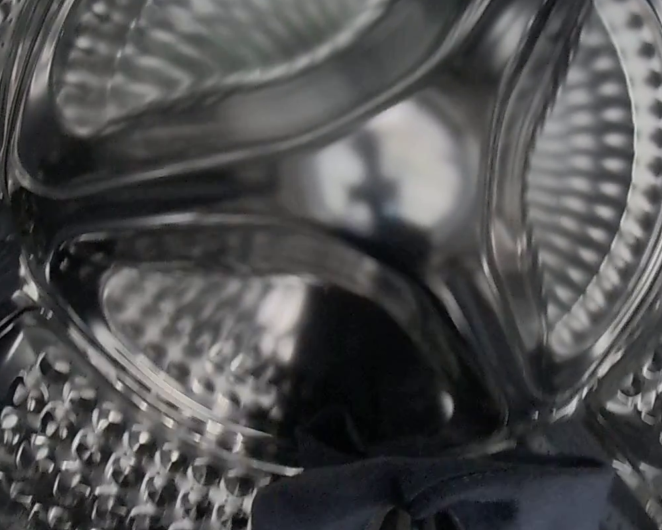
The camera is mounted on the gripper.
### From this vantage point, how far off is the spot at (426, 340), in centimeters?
21.0 centimeters

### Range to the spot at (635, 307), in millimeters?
211 millimeters

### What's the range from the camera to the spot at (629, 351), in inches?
8.1 inches

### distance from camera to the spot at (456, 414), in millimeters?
250 millimeters

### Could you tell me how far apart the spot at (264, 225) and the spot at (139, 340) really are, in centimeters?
14.8 centimeters

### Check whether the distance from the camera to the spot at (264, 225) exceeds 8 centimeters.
Yes

